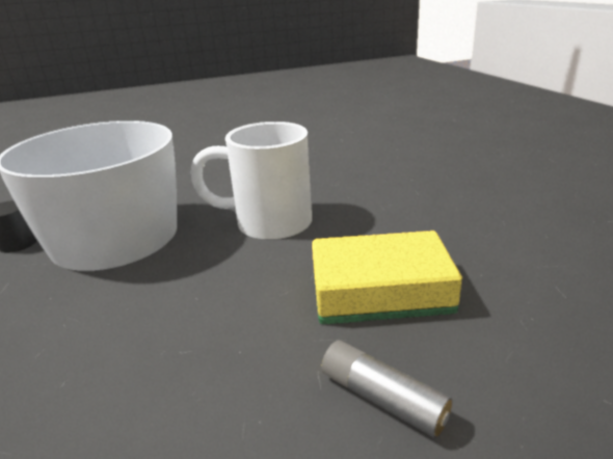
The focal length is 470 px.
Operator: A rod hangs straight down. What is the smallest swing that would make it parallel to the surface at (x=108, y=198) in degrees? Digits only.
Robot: 6
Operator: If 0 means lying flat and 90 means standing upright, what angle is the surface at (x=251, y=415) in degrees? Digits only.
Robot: 0
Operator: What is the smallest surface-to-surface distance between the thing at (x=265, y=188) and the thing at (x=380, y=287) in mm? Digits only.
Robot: 62
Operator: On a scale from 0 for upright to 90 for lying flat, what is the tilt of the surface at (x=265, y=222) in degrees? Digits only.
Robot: 0
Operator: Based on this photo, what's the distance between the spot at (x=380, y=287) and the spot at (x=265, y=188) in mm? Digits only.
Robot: 142
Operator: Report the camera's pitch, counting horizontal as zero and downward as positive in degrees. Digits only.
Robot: 30
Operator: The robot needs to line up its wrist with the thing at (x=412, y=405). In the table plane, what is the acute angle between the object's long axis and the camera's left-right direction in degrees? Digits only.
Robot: 40
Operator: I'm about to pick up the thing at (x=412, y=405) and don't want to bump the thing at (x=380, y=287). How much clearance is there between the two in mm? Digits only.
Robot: 32
